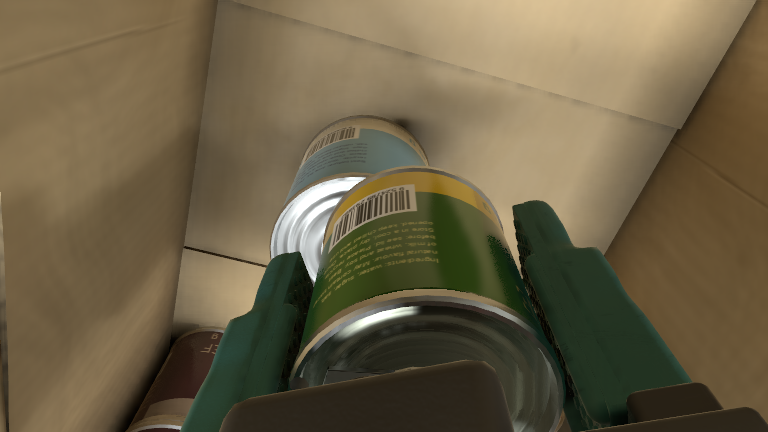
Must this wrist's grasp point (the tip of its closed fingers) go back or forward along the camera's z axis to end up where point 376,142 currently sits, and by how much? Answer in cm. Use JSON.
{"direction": "forward", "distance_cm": 7.4}

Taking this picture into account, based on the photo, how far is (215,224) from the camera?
0.30 meters

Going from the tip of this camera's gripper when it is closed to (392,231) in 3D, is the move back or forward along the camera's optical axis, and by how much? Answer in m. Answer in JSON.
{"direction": "back", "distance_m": 0.033}

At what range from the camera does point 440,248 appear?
0.378ft

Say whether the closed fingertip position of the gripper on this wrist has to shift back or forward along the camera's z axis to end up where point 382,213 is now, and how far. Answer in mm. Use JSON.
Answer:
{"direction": "back", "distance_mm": 23}

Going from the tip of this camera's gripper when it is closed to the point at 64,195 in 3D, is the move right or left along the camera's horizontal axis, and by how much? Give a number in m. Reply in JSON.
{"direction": "left", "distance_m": 0.103}

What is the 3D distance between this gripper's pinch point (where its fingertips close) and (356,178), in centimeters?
5.1

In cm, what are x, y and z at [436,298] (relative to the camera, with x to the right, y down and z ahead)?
(1.0, 1.6, 9.8)

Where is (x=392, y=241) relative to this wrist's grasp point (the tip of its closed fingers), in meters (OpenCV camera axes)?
(-0.007, -0.009, -0.038)

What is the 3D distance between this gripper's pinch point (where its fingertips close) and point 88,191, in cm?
10.7

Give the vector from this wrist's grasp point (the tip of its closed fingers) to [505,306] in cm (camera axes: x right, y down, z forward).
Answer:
(1.6, 0.3, -5.6)

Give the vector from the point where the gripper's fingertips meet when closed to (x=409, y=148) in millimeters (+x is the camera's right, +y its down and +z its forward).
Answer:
(3, -49, 89)

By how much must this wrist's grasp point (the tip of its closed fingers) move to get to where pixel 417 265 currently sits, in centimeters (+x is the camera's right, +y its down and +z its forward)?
(-0.2, -0.5, -4.8)

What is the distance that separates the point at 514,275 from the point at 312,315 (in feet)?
0.16

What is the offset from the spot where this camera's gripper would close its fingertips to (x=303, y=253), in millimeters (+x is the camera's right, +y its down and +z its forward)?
(-43, 0, 55)

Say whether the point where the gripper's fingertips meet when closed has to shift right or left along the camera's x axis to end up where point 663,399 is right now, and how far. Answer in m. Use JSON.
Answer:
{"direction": "right", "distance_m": 0.034}

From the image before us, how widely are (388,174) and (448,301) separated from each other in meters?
0.07

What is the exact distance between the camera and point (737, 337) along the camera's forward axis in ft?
0.66

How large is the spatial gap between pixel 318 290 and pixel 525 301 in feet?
0.16

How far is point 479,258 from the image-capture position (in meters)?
0.12
